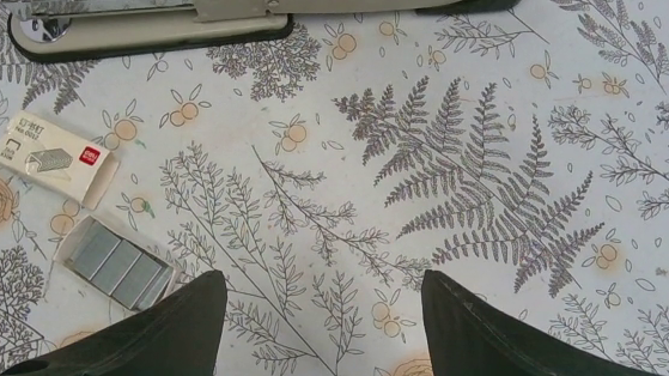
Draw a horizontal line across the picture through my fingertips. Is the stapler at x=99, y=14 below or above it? In the picture, the stapler at x=99, y=14 is above the fingertips.
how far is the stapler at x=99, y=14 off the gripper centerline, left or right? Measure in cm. 12.3 cm left, approximately.
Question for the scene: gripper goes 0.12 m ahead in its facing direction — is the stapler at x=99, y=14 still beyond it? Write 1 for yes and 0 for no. 1
